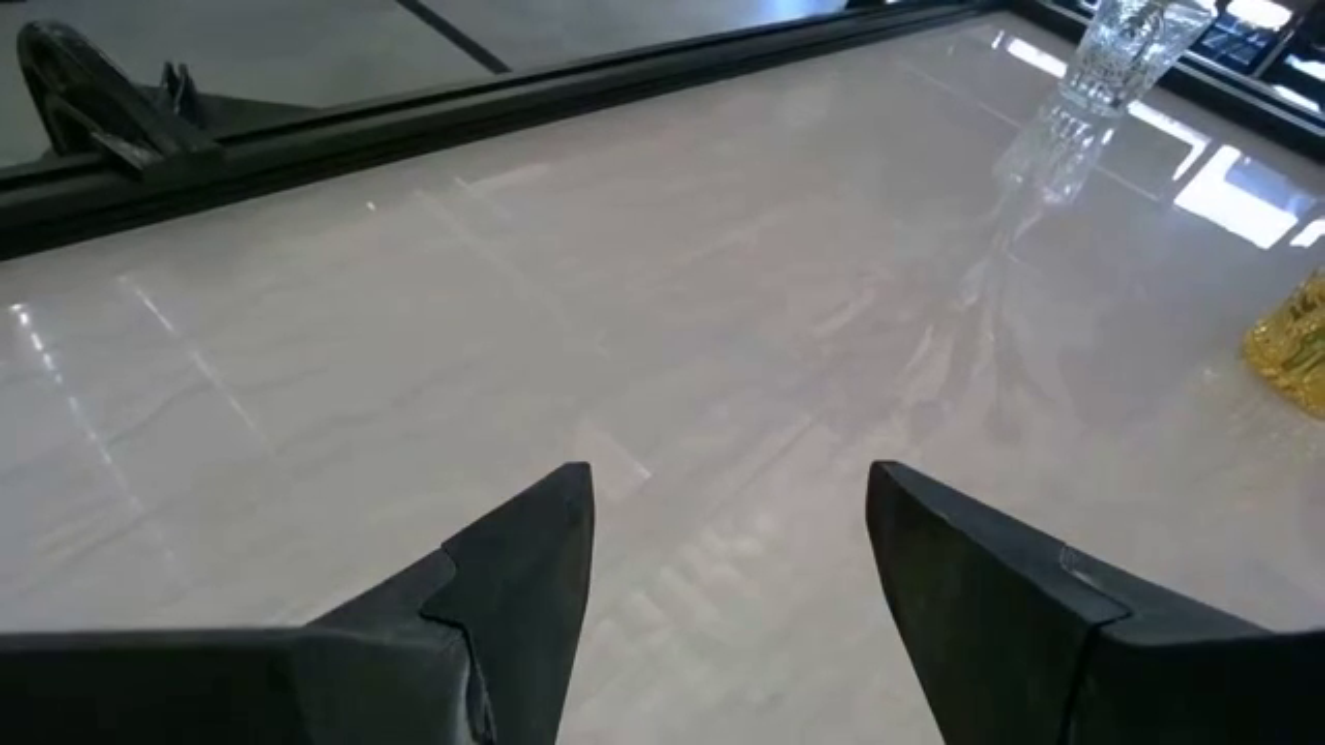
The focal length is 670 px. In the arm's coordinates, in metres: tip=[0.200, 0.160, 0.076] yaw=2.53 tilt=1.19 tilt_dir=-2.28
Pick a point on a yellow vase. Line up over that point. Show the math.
Yellow vase: pixel (1286, 340)
Going straight down, the gripper lands at: (637, 690)
Offset right in the image ~ 0.289 m
Offset up in the image ~ 0.168 m
Image right, in the arm's axes = (cos(yaw), sin(yaw)) = (cos(2.53), sin(2.53)) = (-0.819, 0.574)
Image up, in the arm's axes = (-sin(yaw), cos(yaw)) = (-0.574, -0.819)
Move = offset right * image right + offset up * image up = 0.289 * (-0.819, 0.574) + 0.168 * (-0.574, -0.819) = (-0.333, 0.028) m
Target = tip + move = (0.200, 0.160) + (-0.333, 0.028) = (-0.133, 0.188) m
Length of the move = sqrt((-0.333)**2 + 0.028**2) = 0.334 m
Lined up before moving (within 0.02 m)? 0.334 >= 0.02, so no
